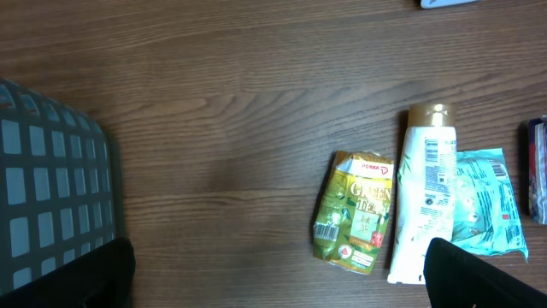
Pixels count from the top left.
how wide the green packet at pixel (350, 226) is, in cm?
7.5 cm
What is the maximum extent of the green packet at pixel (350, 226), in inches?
5.1 in
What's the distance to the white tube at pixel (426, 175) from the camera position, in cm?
30.9 cm
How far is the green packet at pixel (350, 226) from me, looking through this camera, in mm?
310 mm
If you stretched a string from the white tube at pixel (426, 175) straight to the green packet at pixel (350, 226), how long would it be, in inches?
4.0 in
